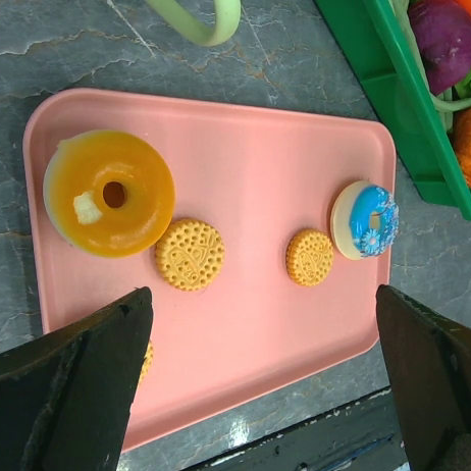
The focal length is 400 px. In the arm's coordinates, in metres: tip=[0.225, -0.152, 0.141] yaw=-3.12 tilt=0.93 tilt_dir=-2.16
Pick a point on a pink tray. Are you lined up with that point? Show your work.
Pink tray: at (260, 173)
Going straight down, the gripper lands at: (138, 253)
Error right in the picture ≈ 0.094 m
Error up in the picture ≈ 0.050 m
Picture right, in the arm's axes = (cos(yaw), sin(yaw)) = (cos(-3.12), sin(-3.12)) = (-1.000, -0.022)
Picture up, in the arm's axes = (-sin(yaw), cos(yaw)) = (0.022, -1.000)
Move = error right × picture right + error up × picture up = 0.094 × (-1.000, -0.022) + 0.050 × (0.022, -1.000) = (-0.093, -0.052) m
Target = tip + move = (0.225, -0.152) + (-0.093, -0.052) = (0.132, -0.204) m
Distance to move = √((-0.093)² + (-0.052)²) = 0.107 m
Lined up (within 0.02 m)? 0.107 ≥ 0.02, so no
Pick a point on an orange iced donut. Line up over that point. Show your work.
Orange iced donut: at (109, 184)
Going straight down, the gripper lands at: (138, 253)
Error right in the picture ≈ -0.022 m
Error up in the picture ≈ 0.042 m
Picture right, in the arm's axes = (cos(yaw), sin(yaw)) = (cos(-3.12), sin(-3.12)) = (-1.000, -0.022)
Picture up, in the arm's axes = (-sin(yaw), cos(yaw)) = (0.022, -1.000)
Move = error right × picture right + error up × picture up = -0.022 × (-1.000, -0.022) + 0.042 × (0.022, -1.000) = (0.023, -0.042) m
Target = tip + move = (0.225, -0.152) + (0.023, -0.042) = (0.248, -0.194) m
Distance to move = √(0.023² + (-0.042)²) = 0.048 m
Lined up before the move (within 0.02 m)? 0.048 ≥ 0.02, so no
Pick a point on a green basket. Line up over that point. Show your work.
Green basket: at (365, 28)
Going straight down, the gripper lands at: (138, 253)
Error right in the picture ≈ 0.164 m
Error up in the picture ≈ 0.158 m
Picture right, in the arm's axes = (cos(yaw), sin(yaw)) = (cos(-3.12), sin(-3.12)) = (-1.000, -0.022)
Picture up, in the arm's axes = (-sin(yaw), cos(yaw)) = (0.022, -1.000)
Move = error right × picture right + error up × picture up = 0.164 × (-1.000, -0.022) + 0.158 × (0.022, -1.000) = (-0.161, -0.162) m
Target = tip + move = (0.225, -0.152) + (-0.161, -0.162) = (0.064, -0.314) m
Distance to move = √((-0.161)² + (-0.162)²) = 0.228 m
Lined up before the move (within 0.02 m)? 0.228 ≥ 0.02, so no
